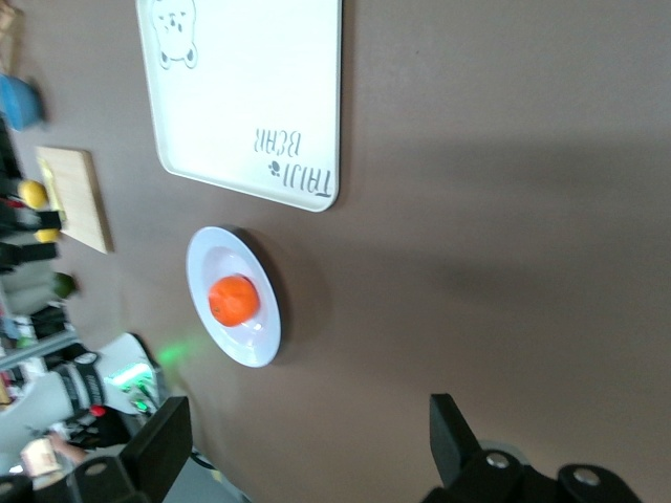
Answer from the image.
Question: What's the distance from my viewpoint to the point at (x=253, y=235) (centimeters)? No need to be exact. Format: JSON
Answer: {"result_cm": 57}

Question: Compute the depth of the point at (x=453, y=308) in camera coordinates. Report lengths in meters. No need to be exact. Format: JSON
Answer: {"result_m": 0.39}

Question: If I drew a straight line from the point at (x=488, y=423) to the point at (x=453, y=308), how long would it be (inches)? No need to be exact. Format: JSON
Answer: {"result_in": 5}

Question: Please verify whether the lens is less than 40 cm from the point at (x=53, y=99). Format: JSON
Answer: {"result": false}

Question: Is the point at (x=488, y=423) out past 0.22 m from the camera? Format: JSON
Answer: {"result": true}

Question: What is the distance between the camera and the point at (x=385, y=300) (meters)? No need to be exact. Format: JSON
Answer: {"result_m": 0.45}

